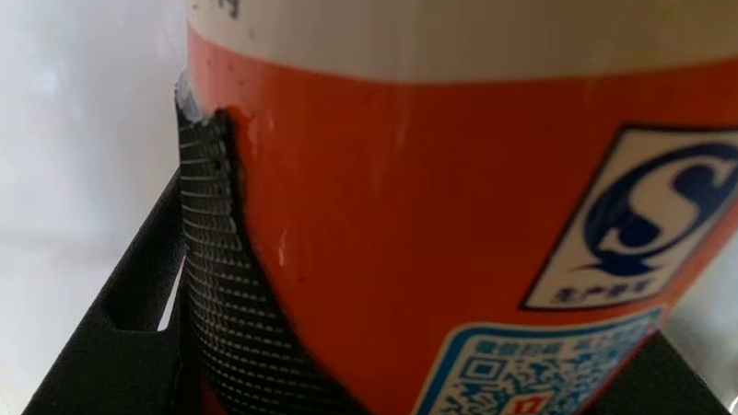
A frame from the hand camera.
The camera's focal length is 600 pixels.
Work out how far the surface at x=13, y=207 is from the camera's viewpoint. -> about 36.8 cm
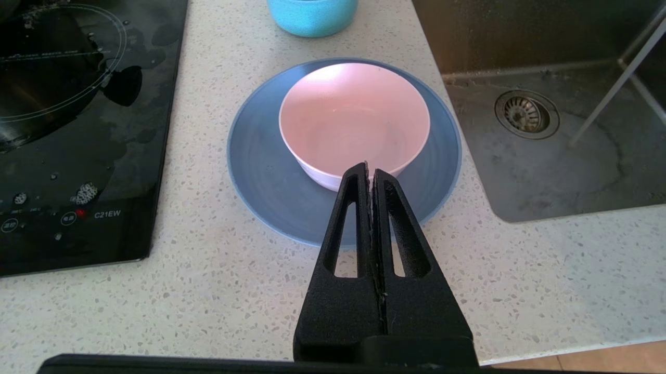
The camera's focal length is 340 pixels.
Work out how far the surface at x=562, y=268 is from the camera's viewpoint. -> about 26.4 cm
